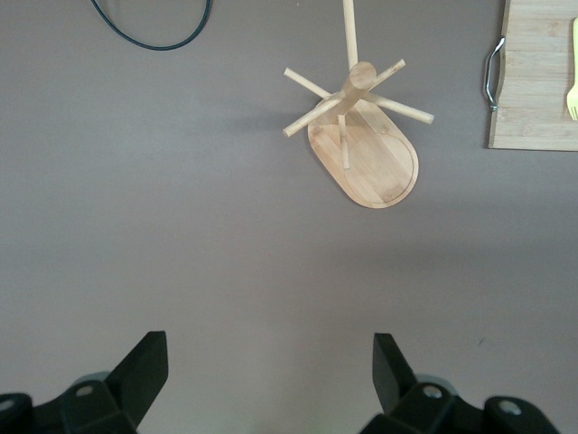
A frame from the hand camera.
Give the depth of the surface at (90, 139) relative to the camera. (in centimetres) 61.8 centimetres
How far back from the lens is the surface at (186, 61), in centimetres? 59.4 centimetres
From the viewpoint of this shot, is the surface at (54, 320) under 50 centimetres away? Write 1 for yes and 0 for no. 0
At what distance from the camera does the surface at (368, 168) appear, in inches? 23.8 inches
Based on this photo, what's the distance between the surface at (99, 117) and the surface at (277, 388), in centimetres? 60.3 centimetres
